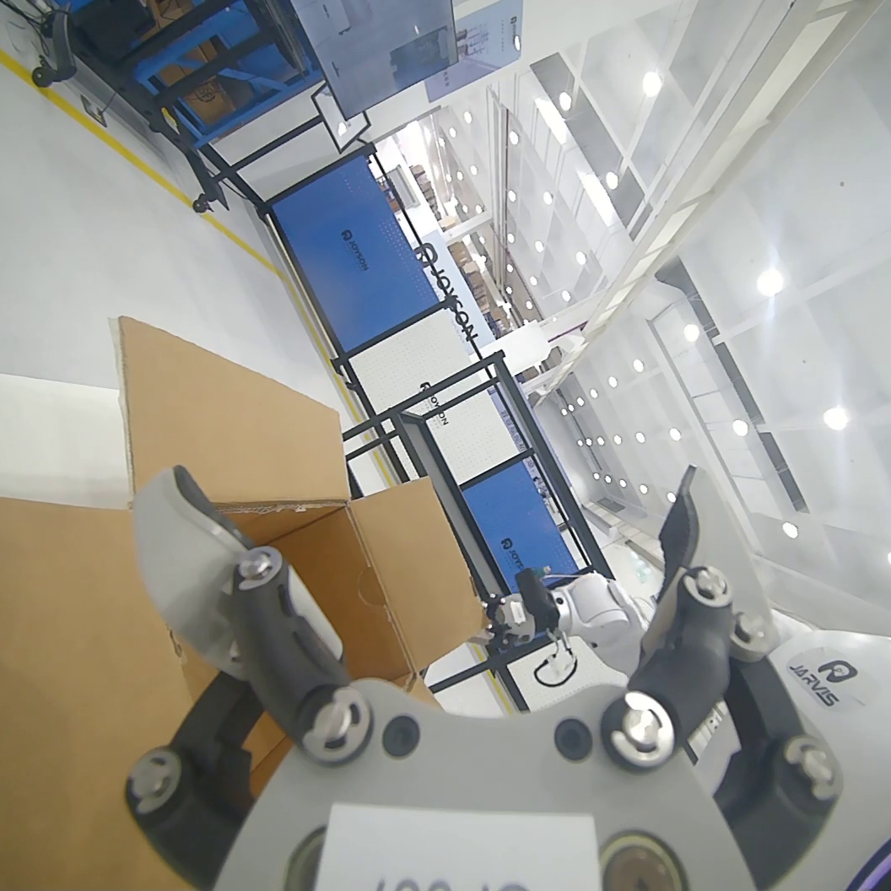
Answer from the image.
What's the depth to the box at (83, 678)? About 14.7 cm
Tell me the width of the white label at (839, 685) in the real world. About 8.3 cm
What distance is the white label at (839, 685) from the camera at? About 37.5 cm
